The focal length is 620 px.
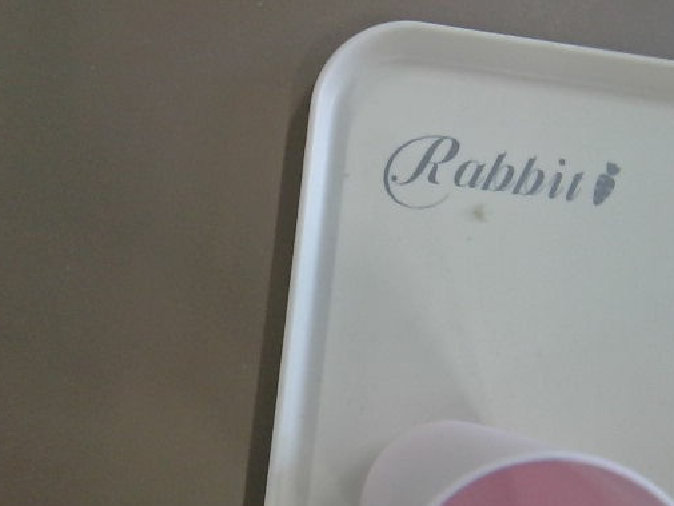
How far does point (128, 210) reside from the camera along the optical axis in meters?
0.212

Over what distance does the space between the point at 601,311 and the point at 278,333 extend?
11.8 centimetres

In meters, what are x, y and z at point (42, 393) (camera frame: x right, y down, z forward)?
(-0.098, 0.047, 0.205)

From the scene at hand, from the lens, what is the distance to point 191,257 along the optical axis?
0.214m

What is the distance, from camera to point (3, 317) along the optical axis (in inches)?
8.08

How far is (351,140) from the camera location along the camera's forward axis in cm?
22.2

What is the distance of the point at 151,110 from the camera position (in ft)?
0.706

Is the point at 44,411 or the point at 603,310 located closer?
the point at 44,411

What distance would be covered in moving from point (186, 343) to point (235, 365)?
1.8 cm

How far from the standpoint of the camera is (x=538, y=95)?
23.1 centimetres

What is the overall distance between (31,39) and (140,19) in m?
0.038

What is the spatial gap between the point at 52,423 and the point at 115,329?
0.037 meters

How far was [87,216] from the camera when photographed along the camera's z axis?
0.691 feet

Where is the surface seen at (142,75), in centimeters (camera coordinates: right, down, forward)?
(-6.8, -6.2, 21.6)

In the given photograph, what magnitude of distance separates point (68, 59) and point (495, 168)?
0.156 meters

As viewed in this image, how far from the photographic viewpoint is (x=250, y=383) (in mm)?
213

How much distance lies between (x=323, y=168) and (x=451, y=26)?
0.073m

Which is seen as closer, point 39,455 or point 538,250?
point 39,455

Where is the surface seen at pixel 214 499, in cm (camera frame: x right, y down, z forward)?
(-4.1, 8.3, 21.0)

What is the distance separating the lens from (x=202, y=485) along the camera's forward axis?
0.209 m

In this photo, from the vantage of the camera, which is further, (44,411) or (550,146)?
(550,146)
